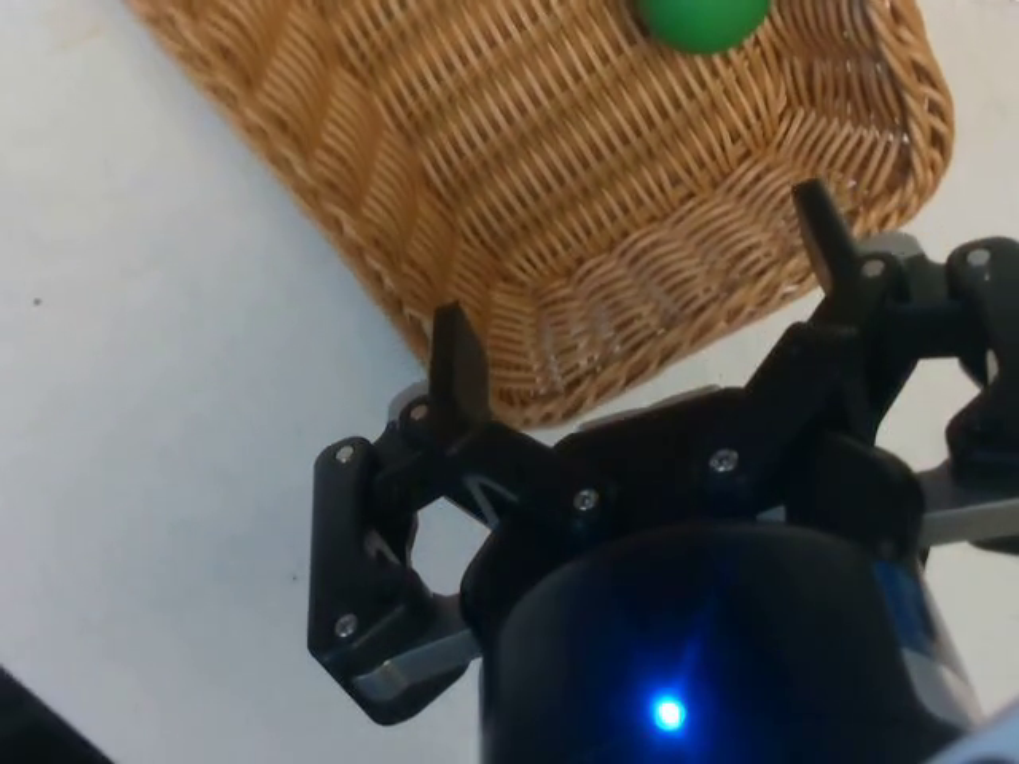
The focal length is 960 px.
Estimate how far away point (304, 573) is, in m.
0.499
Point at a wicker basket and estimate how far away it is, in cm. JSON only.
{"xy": [526, 163], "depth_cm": 35.6}
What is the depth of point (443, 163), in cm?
35.6
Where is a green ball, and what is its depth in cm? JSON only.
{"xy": [709, 31], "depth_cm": 31.9}
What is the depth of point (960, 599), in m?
0.524
